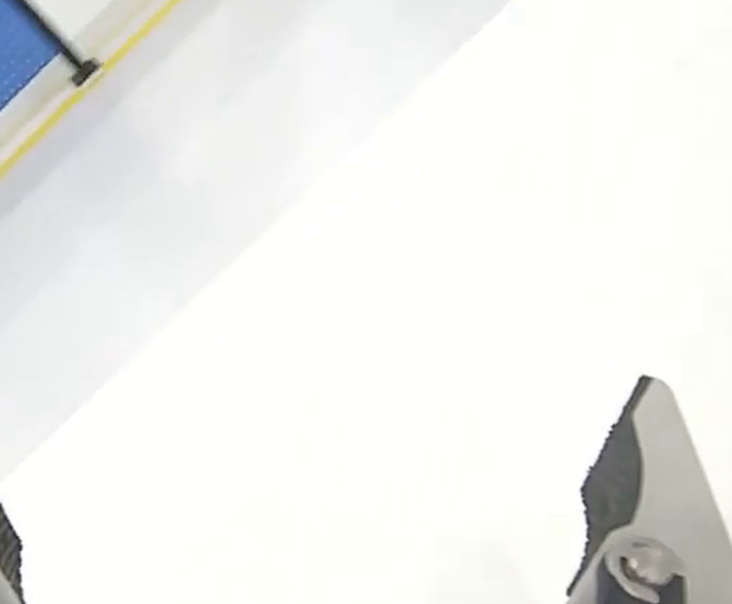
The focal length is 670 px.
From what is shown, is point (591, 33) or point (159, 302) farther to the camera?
point (159, 302)

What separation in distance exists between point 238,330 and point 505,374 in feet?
0.58

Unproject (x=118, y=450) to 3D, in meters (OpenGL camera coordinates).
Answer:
(-0.159, -0.096, -0.406)

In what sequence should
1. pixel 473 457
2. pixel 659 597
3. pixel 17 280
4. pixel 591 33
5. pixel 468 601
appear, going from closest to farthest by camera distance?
pixel 659 597, pixel 468 601, pixel 473 457, pixel 591 33, pixel 17 280

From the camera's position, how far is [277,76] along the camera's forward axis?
6.226ft

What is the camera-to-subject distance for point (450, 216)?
0.40 m

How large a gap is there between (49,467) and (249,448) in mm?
164

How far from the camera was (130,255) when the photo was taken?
5.720 feet

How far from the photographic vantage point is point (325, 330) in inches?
15.53

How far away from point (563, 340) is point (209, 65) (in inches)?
79.01

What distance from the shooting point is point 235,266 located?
0.46 metres

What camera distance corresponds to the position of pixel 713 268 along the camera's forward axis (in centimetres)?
32.0

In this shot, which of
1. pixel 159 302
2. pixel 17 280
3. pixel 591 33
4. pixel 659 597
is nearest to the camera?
pixel 659 597

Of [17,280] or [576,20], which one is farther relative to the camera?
[17,280]

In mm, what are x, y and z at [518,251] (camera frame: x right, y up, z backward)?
(81, 26, -370)

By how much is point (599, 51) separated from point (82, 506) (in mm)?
424

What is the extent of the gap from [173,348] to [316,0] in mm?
1833

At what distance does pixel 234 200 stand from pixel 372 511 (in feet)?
4.79

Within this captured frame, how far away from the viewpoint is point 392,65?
1.72 m

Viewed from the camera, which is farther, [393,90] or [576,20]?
[393,90]

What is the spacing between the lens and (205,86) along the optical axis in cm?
203.8

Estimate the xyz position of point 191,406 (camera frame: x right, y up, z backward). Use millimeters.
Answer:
(-109, -65, -404)

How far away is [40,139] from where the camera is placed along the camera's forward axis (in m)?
2.31
